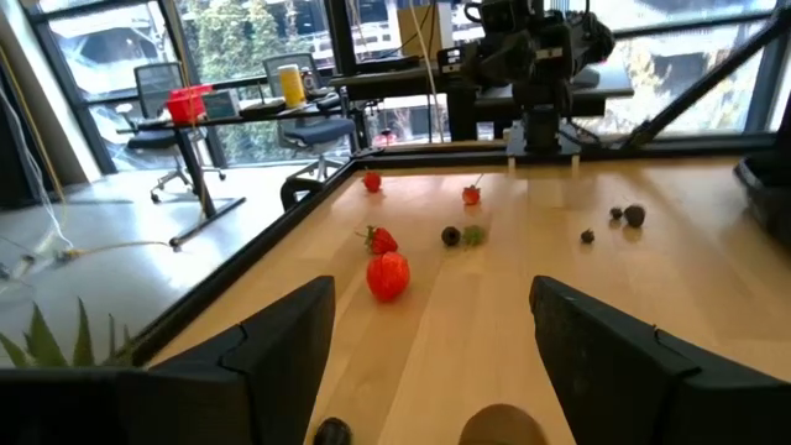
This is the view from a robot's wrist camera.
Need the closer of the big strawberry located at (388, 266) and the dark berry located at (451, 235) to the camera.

big strawberry

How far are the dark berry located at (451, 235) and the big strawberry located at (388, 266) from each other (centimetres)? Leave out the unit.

13.0

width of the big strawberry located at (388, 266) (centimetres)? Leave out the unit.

4.4

